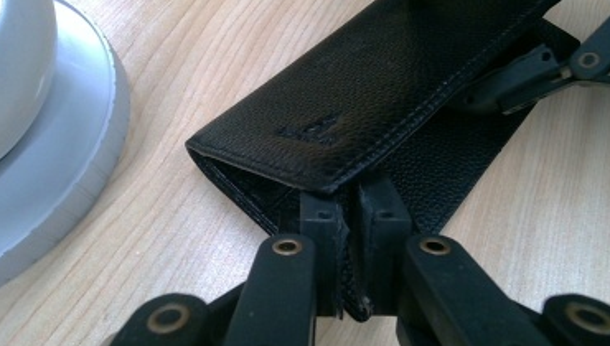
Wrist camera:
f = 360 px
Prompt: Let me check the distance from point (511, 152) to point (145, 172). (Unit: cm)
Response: 16.9

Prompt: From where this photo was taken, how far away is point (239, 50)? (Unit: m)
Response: 0.188

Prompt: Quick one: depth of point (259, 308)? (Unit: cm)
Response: 5.7

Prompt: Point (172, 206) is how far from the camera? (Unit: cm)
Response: 14.8

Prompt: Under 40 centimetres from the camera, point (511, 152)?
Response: yes

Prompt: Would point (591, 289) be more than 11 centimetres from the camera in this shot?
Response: yes

